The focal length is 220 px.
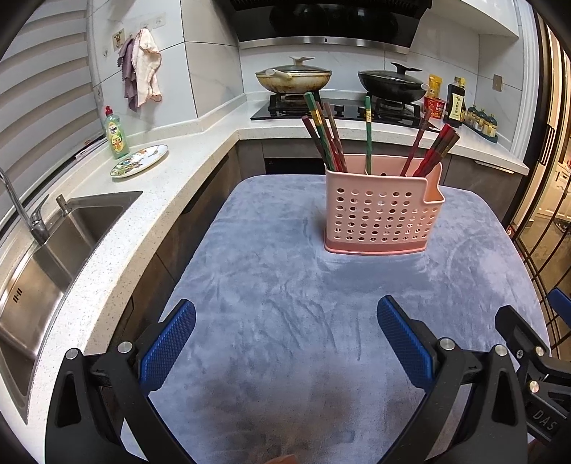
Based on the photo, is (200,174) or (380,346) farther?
(200,174)

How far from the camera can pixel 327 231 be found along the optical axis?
0.341 m

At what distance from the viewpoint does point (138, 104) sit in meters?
0.547

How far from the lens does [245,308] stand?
294 mm

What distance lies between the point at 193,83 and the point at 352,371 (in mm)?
862

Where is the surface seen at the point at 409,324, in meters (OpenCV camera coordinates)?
(0.054, 0.040, 0.081)

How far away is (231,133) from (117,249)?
50.8cm

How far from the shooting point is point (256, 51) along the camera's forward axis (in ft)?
2.985

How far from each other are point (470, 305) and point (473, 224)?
0.223m

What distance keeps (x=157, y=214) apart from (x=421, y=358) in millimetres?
416

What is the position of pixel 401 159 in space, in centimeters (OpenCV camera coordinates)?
(17.4, -10.8, 28.9)

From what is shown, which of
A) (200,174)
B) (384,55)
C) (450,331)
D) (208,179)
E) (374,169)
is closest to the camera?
(450,331)

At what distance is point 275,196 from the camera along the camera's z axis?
48.6 centimetres

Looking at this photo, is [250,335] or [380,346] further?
[250,335]

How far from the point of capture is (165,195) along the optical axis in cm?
40.2

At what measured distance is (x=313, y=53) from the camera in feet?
2.923

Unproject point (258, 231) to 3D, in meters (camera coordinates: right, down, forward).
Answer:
(-0.049, -0.001, 0.407)

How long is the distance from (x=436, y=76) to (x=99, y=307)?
157.7 centimetres

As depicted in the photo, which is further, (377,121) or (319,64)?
(319,64)

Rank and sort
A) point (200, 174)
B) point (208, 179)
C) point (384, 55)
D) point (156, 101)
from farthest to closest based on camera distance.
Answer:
point (384, 55), point (156, 101), point (208, 179), point (200, 174)

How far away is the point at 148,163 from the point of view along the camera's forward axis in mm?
524

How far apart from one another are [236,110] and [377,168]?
869 millimetres
